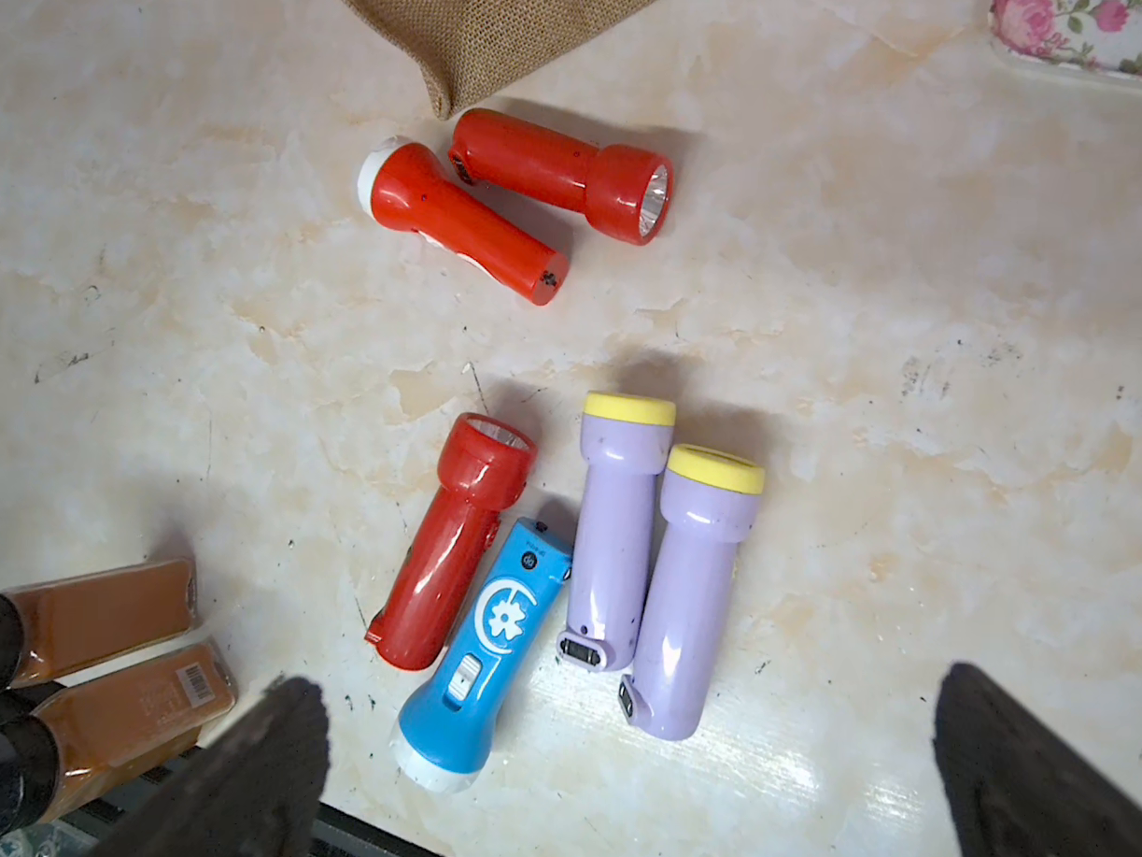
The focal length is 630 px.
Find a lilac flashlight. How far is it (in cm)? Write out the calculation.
Pixel: (711, 492)
Edges: (651, 584), (726, 605)
Size in the image = √((726 − 651)² + (605 − 584)²) = 78 px
Real size ≈ 3.6 cm
Depth = focal length × real size / size in the image = 630 × 3.6 / 78 = 29.1 cm
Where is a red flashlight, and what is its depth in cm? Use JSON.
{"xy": [487, 453], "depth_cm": 30.7}
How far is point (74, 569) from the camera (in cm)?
40.4
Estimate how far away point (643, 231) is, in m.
0.326
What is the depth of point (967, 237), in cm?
31.4
